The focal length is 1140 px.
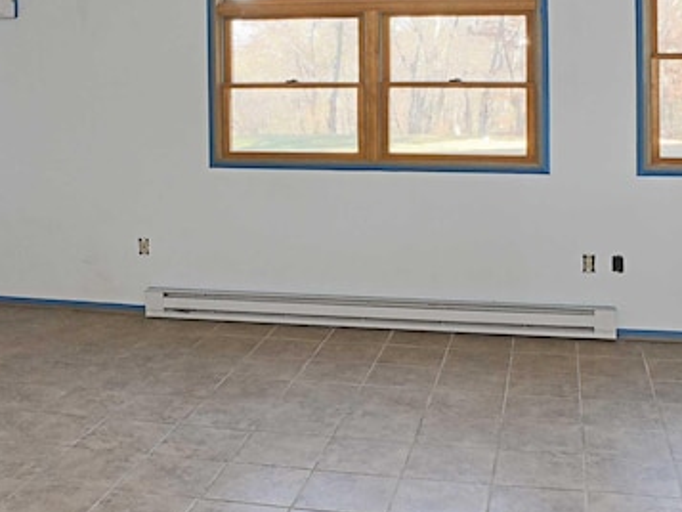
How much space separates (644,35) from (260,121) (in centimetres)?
220

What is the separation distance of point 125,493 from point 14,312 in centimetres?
331

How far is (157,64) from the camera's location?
6.69m

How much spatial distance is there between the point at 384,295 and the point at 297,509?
2818mm

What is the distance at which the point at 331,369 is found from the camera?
560 cm

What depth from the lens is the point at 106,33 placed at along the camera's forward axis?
6.73 meters

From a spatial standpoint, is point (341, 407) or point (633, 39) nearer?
point (341, 407)

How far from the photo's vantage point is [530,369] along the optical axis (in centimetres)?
561

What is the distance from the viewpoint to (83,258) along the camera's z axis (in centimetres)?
698

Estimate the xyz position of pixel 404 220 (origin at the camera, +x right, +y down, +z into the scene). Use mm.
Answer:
(355, -199, 6450)

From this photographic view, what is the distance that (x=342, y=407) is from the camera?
4.97 meters

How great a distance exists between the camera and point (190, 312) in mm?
6690

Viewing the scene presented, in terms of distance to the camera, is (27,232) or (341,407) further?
(27,232)

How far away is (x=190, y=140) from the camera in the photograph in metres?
6.71

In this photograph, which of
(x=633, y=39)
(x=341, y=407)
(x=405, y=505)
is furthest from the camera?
(x=633, y=39)

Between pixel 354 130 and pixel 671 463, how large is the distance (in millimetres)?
2964

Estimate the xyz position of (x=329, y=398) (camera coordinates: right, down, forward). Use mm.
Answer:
(-52, 637, 5112)

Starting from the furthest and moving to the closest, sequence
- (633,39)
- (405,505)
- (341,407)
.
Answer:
(633,39), (341,407), (405,505)

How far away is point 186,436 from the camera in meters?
4.56

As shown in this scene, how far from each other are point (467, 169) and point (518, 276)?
0.66 meters

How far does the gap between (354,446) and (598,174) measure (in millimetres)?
2477

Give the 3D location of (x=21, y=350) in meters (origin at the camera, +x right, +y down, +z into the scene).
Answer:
(-1.69, 0.50, 5.99)
